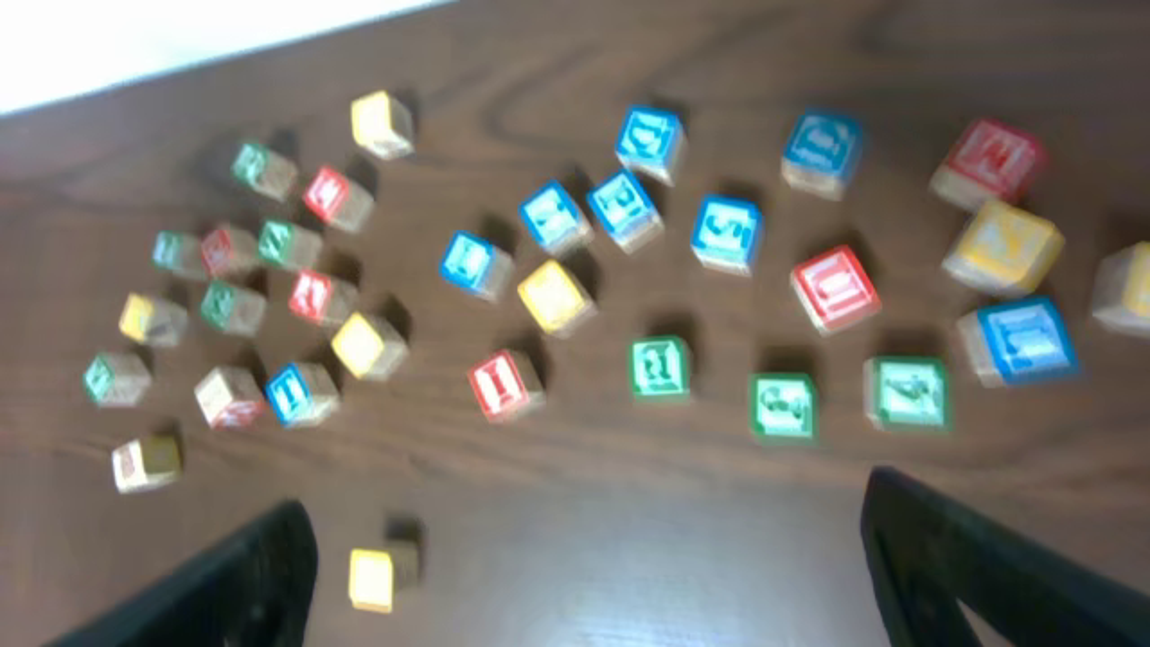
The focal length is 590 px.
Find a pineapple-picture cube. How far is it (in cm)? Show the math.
Pixel: (369, 347)
Edges: (345, 323), (392, 370)
Span in pixels = sqrt((392 - 345)^2 + (370 - 323)^2) = 66 px
Physical span ≈ 4.5 cm
Distance from the camera = focal length * physical span / span in pixels = 590 * 4.5 / 66 = 40.2 cm
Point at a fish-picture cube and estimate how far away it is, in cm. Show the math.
Pixel: (989, 169)
Edges: (955, 146), (1022, 191)
Span in pixels = sqrt((1022 - 955)^2 + (191 - 146)^2) = 81 px
Physical span ≈ 3.7 cm
Distance from the camera = focal length * physical span / span in pixels = 590 * 3.7 / 81 = 27.0 cm
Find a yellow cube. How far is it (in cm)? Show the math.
Pixel: (557, 302)
Edges: (532, 273), (575, 324)
Span in pixels = sqrt((575 - 532)^2 + (324 - 273)^2) = 67 px
Physical span ≈ 4.0 cm
Distance from the camera = focal length * physical span / span in pixels = 590 * 4.0 / 67 = 35.2 cm
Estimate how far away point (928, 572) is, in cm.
8.0
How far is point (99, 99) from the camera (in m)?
0.57
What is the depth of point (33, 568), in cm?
50.5
